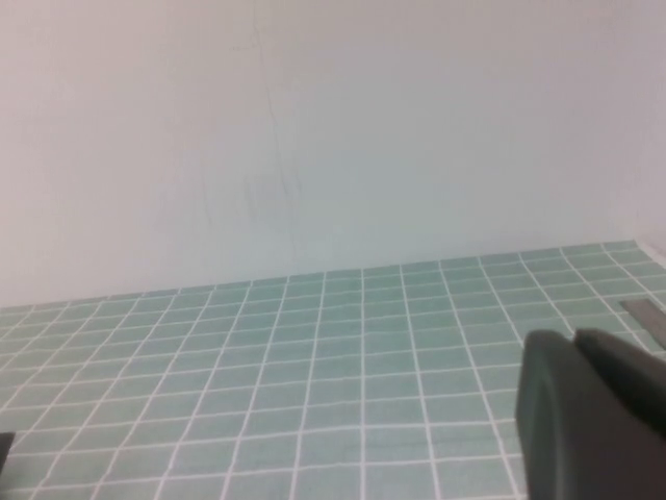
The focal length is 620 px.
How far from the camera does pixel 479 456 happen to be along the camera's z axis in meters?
0.432

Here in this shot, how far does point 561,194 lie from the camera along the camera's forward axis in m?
0.731

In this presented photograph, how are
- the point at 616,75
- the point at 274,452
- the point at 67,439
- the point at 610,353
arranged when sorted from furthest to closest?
1. the point at 616,75
2. the point at 67,439
3. the point at 274,452
4. the point at 610,353

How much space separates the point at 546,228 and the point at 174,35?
0.481 m

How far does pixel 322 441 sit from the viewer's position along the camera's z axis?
472 millimetres

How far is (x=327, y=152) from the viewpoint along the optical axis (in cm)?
73.2

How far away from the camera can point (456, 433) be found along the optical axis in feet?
1.507

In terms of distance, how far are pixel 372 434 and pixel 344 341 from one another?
0.518 ft

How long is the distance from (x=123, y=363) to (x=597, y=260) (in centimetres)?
53.4

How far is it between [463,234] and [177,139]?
1.183ft

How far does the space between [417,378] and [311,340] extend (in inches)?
5.28

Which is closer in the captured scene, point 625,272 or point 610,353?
point 610,353

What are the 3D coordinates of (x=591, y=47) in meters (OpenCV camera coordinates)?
(0.279, -0.219, 0.658)

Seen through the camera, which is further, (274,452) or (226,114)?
(226,114)

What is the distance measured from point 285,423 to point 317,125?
1.179 ft

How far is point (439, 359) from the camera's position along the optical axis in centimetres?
56.1

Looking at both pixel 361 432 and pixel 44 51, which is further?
pixel 44 51

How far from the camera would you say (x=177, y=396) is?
1.840ft

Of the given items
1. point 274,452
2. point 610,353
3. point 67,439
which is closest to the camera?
point 610,353

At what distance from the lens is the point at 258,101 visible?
0.712 m

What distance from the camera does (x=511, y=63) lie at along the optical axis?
2.200 ft

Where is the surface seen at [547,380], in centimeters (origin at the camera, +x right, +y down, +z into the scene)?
(3.6, 2.0, 10.1)

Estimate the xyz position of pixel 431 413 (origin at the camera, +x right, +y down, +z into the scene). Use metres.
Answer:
(0.083, 0.121, 0.488)
